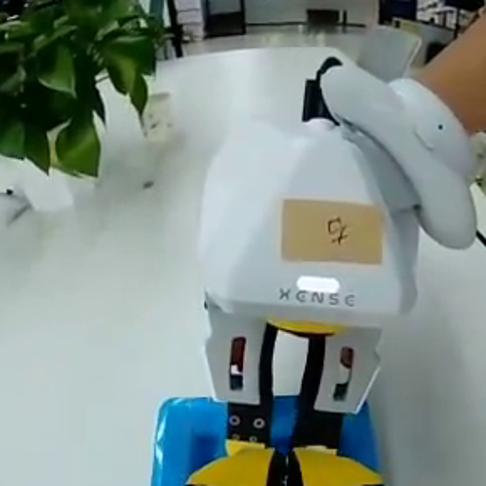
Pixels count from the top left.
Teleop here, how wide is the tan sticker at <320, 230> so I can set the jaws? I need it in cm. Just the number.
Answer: 1.5
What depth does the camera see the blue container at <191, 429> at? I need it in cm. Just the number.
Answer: 21.2
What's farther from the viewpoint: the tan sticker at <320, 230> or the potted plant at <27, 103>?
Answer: potted plant
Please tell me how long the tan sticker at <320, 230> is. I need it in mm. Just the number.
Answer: 25
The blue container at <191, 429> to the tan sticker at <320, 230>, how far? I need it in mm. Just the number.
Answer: 177
